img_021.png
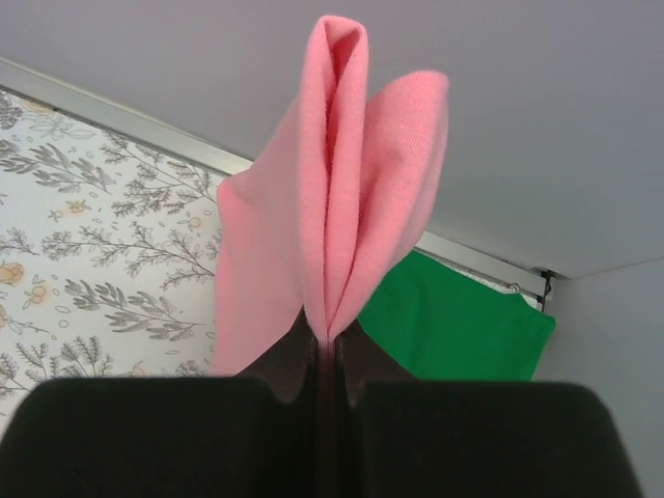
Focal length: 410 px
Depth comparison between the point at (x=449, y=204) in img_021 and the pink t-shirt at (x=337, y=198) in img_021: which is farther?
point at (x=449, y=204) in img_021
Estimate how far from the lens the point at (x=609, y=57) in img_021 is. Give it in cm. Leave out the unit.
19.2
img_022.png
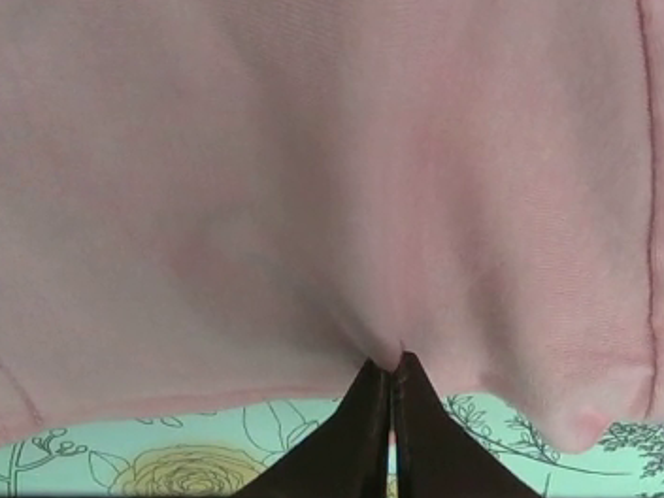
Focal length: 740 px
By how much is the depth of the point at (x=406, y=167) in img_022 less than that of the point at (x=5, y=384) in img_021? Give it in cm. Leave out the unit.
17.9
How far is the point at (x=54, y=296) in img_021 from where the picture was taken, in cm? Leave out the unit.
31.9
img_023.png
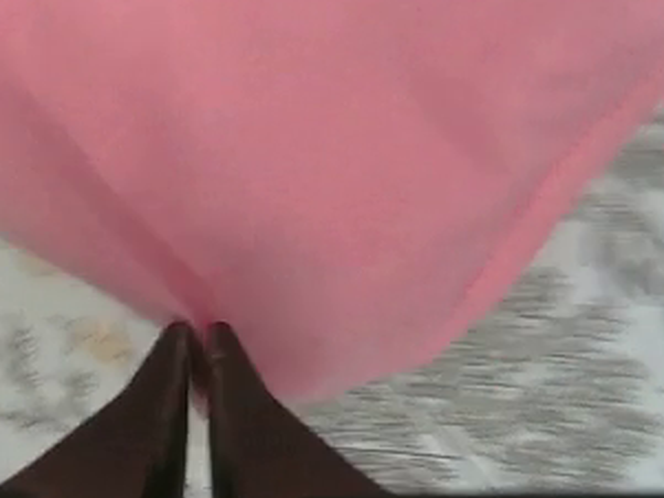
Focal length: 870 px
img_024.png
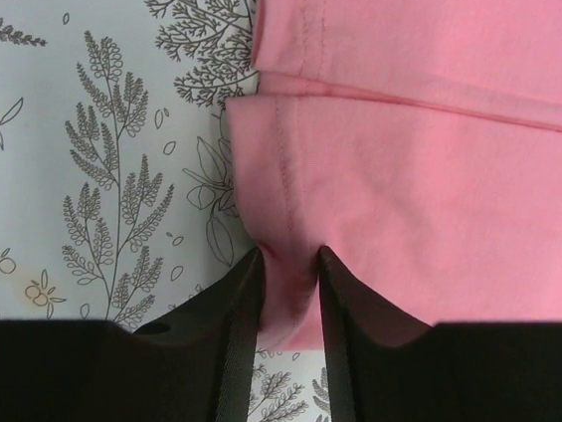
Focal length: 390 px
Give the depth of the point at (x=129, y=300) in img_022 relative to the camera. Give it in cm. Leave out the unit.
13.7
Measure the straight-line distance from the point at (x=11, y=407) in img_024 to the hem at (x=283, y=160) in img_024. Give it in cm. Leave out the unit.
11.5
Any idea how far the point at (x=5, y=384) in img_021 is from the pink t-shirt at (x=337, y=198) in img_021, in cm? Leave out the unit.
33.1
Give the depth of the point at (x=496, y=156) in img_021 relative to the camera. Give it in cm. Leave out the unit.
28.8
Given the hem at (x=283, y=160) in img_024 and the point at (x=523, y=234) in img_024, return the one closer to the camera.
hem at (x=283, y=160) in img_024
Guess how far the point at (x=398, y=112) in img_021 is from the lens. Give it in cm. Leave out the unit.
10.6
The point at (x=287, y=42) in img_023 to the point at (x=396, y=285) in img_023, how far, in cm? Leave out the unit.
6.0
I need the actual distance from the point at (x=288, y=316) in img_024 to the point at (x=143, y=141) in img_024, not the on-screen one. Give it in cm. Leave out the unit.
8.5
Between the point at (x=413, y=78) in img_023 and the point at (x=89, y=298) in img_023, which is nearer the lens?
point at (x=413, y=78) in img_023
